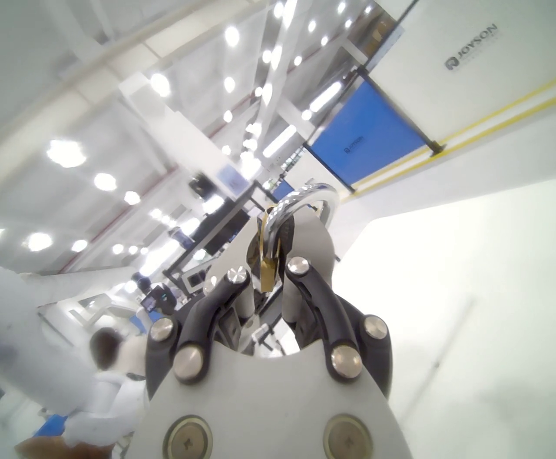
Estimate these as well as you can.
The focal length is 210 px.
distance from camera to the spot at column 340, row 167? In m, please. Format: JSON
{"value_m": 3.40}
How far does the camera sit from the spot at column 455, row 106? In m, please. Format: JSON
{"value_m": 1.73}
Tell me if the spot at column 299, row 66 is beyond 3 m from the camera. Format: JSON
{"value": true}
